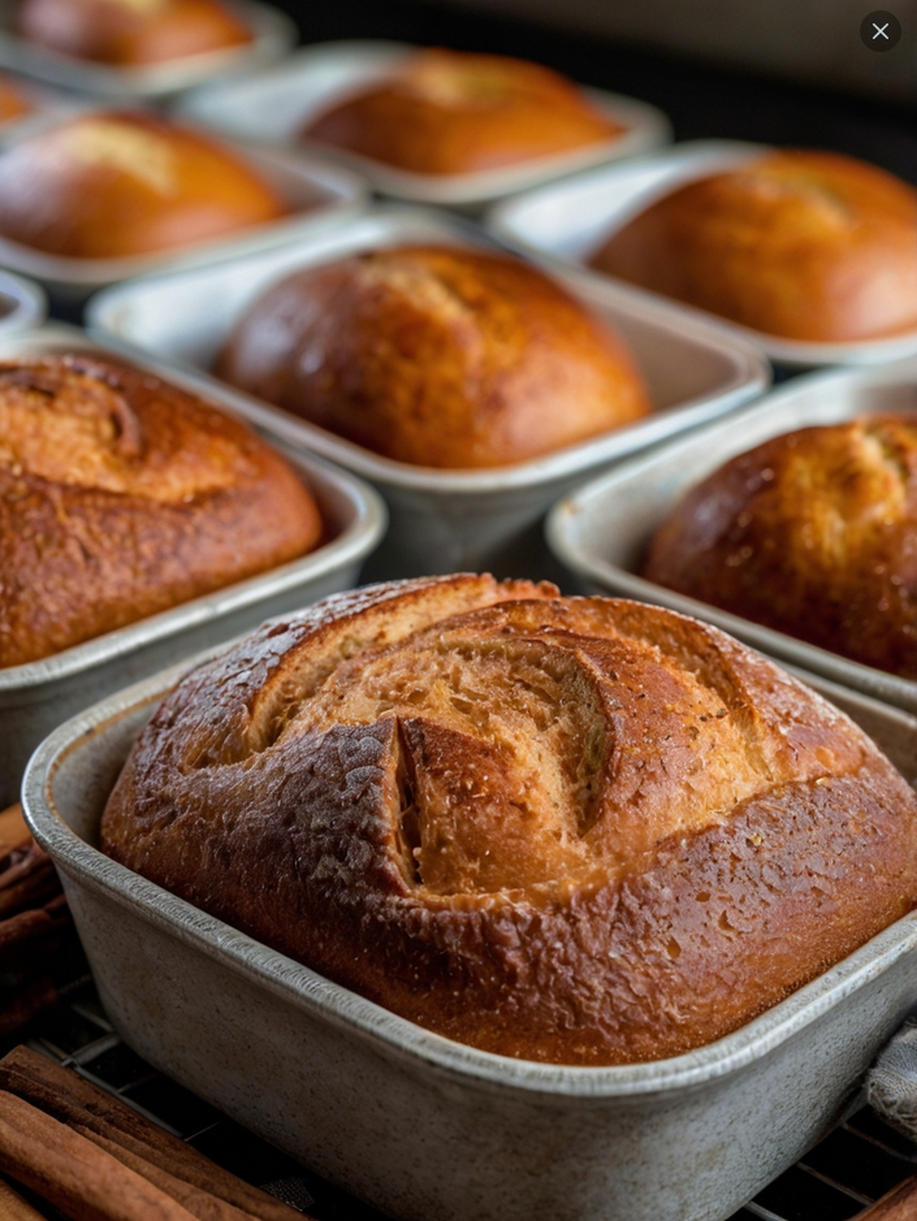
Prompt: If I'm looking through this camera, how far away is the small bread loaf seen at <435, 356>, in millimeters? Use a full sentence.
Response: The distance between the lens and the small bread loaf seen at <435, 356> is 507 mm.

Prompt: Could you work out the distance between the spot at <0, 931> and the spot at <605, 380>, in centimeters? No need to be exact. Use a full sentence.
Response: The distance separating the spot at <0, 931> and the spot at <605, 380> is roughly 21 cm.

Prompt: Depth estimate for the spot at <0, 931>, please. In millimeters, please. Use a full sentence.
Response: In camera coordinates, the spot at <0, 931> has a depth of 395 mm.

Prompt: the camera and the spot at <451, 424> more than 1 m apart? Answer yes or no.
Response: No

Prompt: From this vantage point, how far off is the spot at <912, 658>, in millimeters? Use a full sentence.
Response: The spot at <912, 658> lies at roughly 437 mm from the camera.

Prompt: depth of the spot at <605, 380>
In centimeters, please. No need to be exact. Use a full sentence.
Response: The z-distance from the camera to the spot at <605, 380> is 52 cm.

